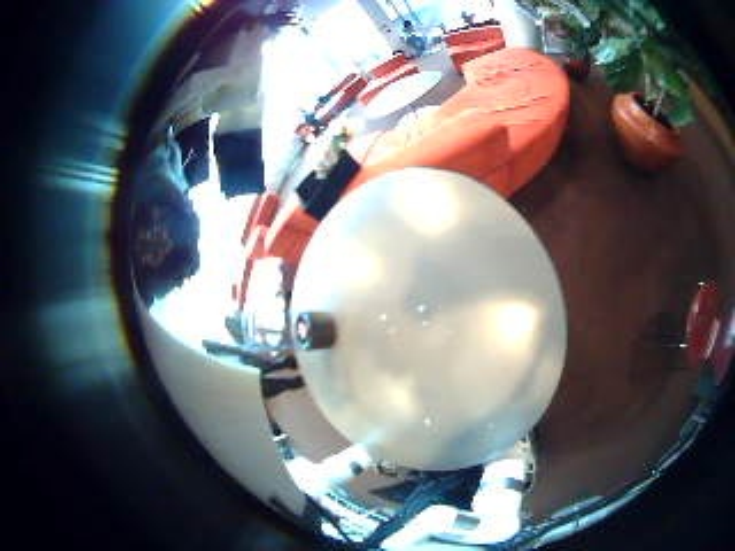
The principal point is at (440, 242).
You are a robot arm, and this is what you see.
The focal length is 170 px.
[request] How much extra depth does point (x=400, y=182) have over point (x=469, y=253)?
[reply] Around 14.6 centimetres
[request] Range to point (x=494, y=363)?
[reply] Around 27.1 centimetres
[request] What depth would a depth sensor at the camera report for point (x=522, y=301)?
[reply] Around 28.9 centimetres
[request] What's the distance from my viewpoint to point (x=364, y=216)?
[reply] Around 51.9 centimetres
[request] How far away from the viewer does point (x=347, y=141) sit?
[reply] Around 81.6 centimetres
